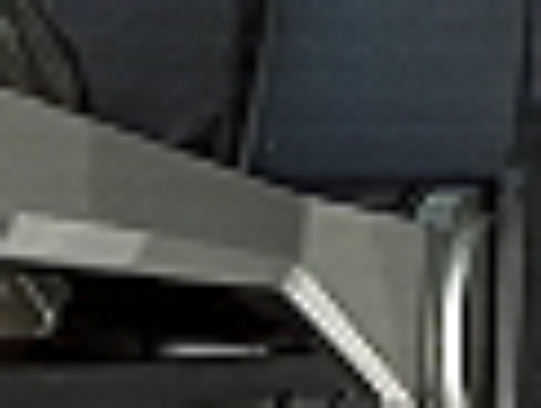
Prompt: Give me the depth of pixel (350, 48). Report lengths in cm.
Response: 49.3 cm

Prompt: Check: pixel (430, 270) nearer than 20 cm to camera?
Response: nope

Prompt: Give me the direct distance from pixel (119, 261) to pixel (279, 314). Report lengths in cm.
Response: 8.7 cm

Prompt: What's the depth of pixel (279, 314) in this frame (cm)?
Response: 27.6 cm

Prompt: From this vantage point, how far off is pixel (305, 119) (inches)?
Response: 19.6 in

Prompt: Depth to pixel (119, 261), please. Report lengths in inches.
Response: 7.9 in

